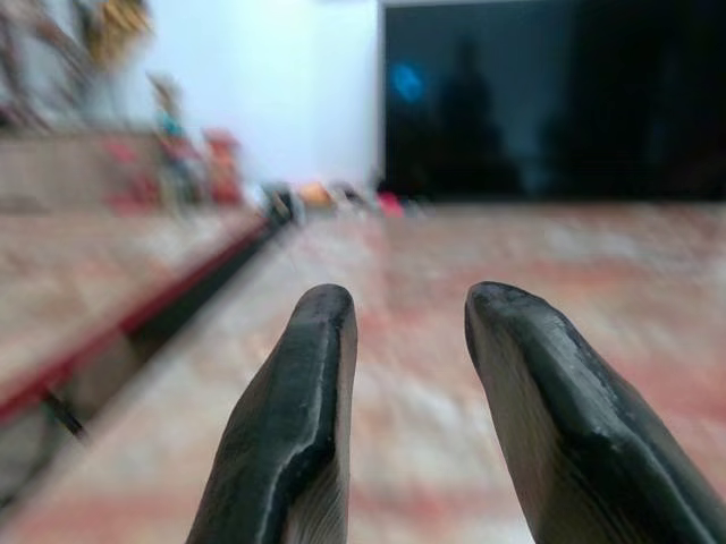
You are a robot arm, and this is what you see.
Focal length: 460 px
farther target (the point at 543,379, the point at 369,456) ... The point at 369,456
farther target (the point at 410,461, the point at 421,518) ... The point at 410,461
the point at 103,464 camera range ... 27.2 centimeters
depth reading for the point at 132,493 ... 24.9 centimeters
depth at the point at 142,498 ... 24.7 centimeters
